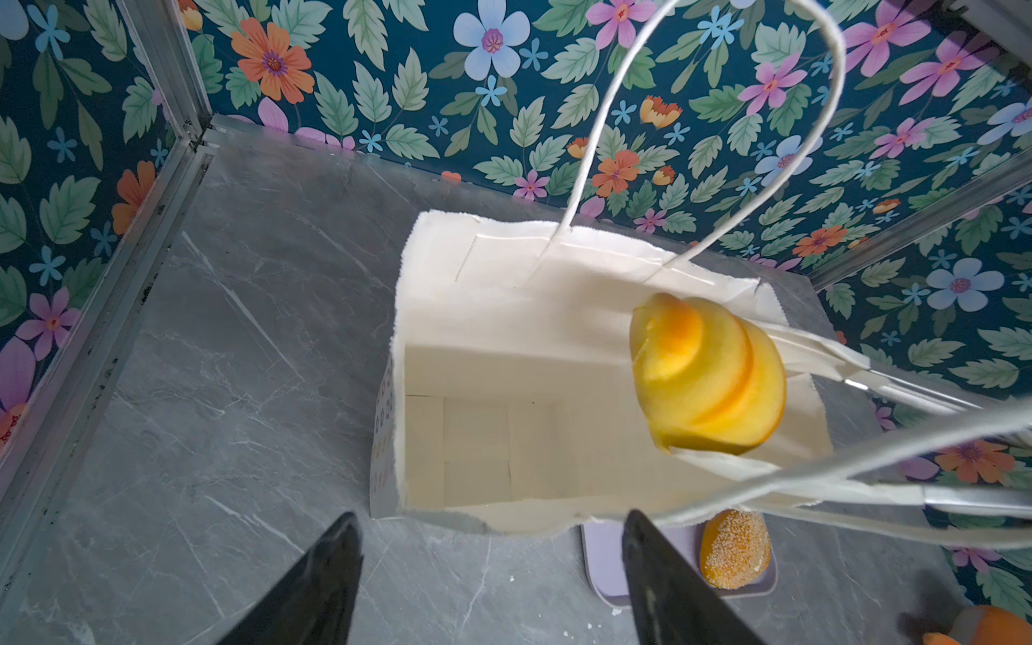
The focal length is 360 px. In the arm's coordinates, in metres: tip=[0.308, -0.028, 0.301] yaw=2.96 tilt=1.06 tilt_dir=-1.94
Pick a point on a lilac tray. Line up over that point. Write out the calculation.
Lilac tray: at (600, 534)
Spot straight below the gripper: (387, 559)
Offset right in the picture ≈ 0.224 m
Offset up in the picture ≈ 0.021 m
Picture right, in the arm's axes = (cos(yaw), sin(yaw)) = (cos(2.96), sin(2.96)) = (-0.984, 0.181)
Picture up, in the arm's axes = (-sin(yaw), cos(yaw)) = (-0.181, -0.984)
Move = offset right × picture right + offset up × picture up = 0.224 × (-0.984, 0.181) + 0.021 × (-0.181, -0.984) = (-0.224, 0.020) m
Goal = tip + move = (0.308, -0.028) + (-0.224, 0.020) = (0.084, -0.008) m
Length of the move = √((-0.224)² + 0.020²) = 0.225 m
Lined up to begin with (within 0.02 m)? 0.225 ≥ 0.02, so no
